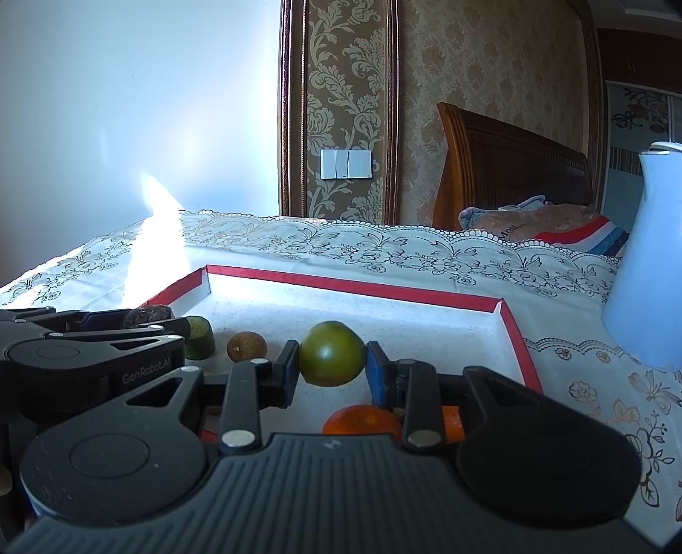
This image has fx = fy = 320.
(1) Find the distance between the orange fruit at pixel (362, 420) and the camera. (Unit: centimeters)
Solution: 15.0 cm
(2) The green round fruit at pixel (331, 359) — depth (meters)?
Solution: 0.127 m
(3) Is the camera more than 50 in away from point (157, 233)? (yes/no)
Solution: no
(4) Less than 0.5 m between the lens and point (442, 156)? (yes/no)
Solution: no
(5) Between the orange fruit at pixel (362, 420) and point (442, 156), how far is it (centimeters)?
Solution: 120.9 cm
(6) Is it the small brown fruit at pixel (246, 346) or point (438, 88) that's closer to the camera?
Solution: the small brown fruit at pixel (246, 346)
